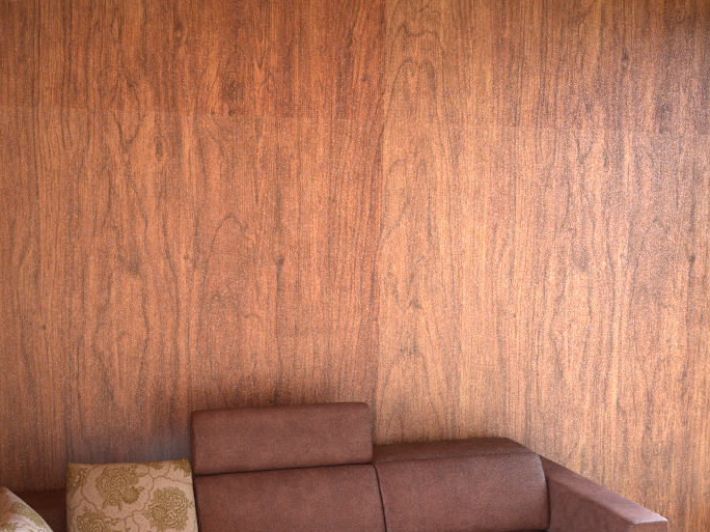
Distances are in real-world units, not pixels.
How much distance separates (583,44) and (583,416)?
1477 millimetres

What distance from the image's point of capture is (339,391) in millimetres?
3406

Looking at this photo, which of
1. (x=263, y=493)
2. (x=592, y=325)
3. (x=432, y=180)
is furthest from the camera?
(x=592, y=325)

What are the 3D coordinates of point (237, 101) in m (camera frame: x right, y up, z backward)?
(-0.41, 0.57, -3.19)

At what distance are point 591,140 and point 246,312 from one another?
153 cm

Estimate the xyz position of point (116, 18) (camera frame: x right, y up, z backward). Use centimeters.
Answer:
(-79, 82, -303)

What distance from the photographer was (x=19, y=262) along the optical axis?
9.77ft

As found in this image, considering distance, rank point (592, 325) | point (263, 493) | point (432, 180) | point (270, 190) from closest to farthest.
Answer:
1. point (263, 493)
2. point (270, 190)
3. point (432, 180)
4. point (592, 325)

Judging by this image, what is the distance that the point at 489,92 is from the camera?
3522mm

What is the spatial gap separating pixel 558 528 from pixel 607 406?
726mm

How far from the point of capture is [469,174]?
11.5 ft

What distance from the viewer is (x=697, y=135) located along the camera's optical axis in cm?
386

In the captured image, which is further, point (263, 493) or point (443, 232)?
point (443, 232)

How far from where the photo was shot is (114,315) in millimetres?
3100

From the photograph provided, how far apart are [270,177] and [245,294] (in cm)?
42

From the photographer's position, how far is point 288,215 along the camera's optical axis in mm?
3285

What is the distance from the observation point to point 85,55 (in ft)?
9.86

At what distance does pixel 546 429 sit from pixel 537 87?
1349 mm

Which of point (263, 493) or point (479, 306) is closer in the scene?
point (263, 493)

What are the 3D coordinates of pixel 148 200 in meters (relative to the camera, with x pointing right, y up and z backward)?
(-0.70, 0.22, -3.11)

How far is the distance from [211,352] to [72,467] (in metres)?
0.63

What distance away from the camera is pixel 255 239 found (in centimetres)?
325

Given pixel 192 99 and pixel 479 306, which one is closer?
pixel 192 99
